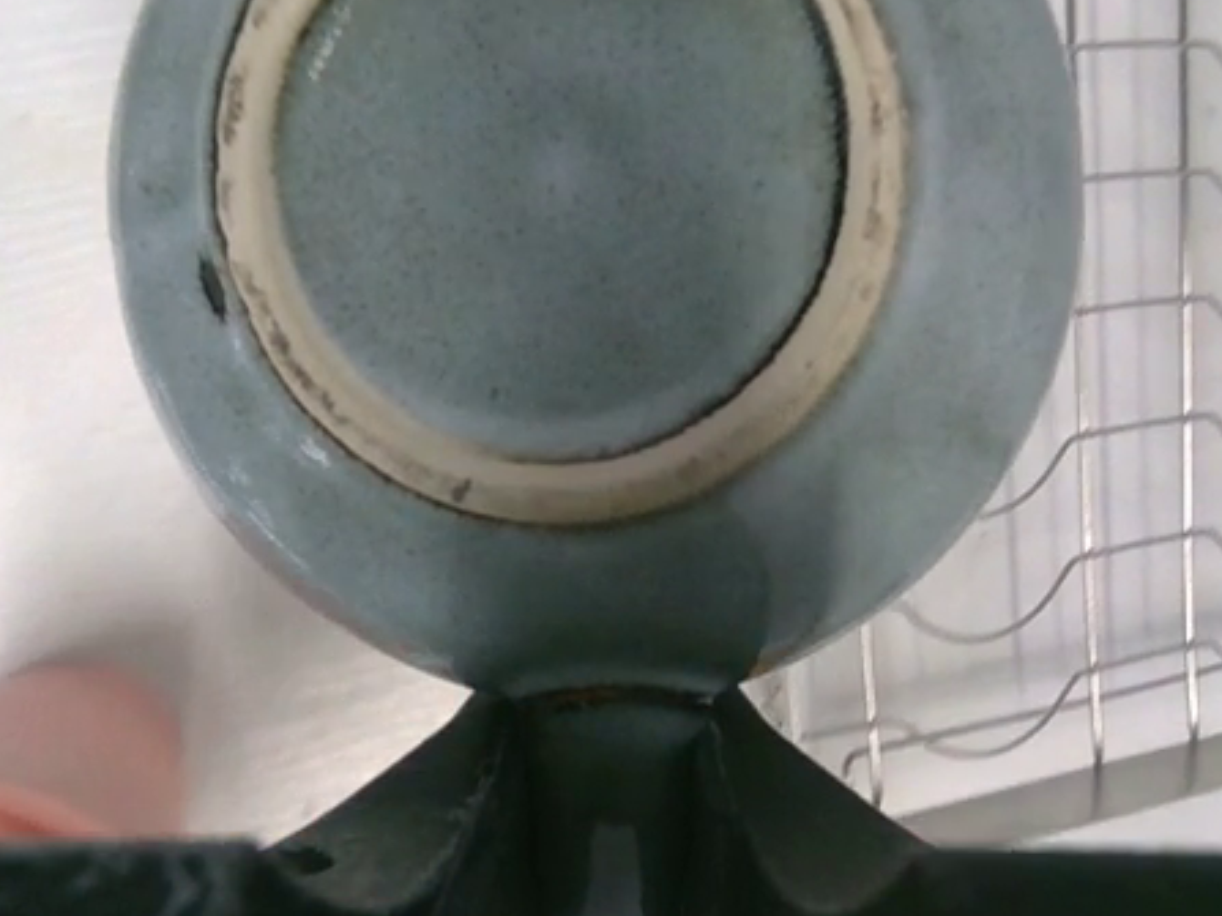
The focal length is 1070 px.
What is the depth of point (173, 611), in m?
0.30
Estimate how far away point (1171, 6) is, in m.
0.37
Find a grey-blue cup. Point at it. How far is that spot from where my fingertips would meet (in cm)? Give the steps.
Where the fingertips would meet: pixel (611, 659), depth ≈ 14.9 cm
Grey-blue cup: pixel (597, 231), depth ≈ 8.6 cm
Ahead = object depth − fingertip depth = 8.6 − 14.9 = -6.3 cm
Right of the fingertips ≈ -0.1 cm
Down from the fingertips ≈ -4.2 cm
Distance = √(ahead² + right² + down²) = √((-6.3)² + (-0.1)² + (-4.2)²) = 7.6 cm
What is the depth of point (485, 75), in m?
0.08
